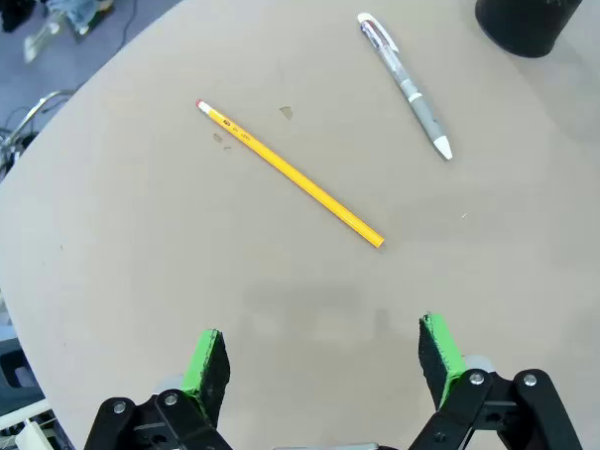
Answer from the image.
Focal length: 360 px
how far the silver pen at pixel (406,79) from the holder at pixel (530,20)
Give it in millimetres. Leave out the unit.
Answer:
115
how far the pencil at pixel (288,172) from the spot at pixel (586,280)
Give it in millimetres. Leave out the unit.
Answer:
246
how far the spot at pixel (173,224) from the spot at pixel (21,148)
Give it in millimetres. Leave out the unit.
Answer:
1703
how far the spot at pixel (65,289) from the spot at pixel (273,135)
Give it in millimetres. Leave out the unit.
Answer:
243
